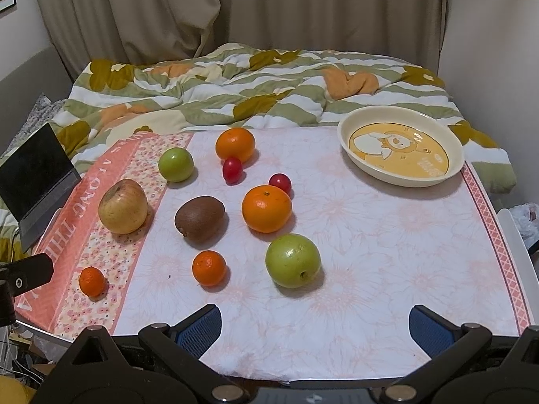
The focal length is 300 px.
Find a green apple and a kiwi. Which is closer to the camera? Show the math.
Green apple: pixel (292, 259), depth: about 27.5 cm
Kiwi: pixel (200, 216), depth: about 31.7 cm
Comparison: 27.5 < 31.7
Closer: green apple
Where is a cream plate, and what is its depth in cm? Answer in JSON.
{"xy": [398, 145], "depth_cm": 45.0}
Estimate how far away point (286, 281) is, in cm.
28.1
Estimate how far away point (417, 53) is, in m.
1.31
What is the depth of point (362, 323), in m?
0.28
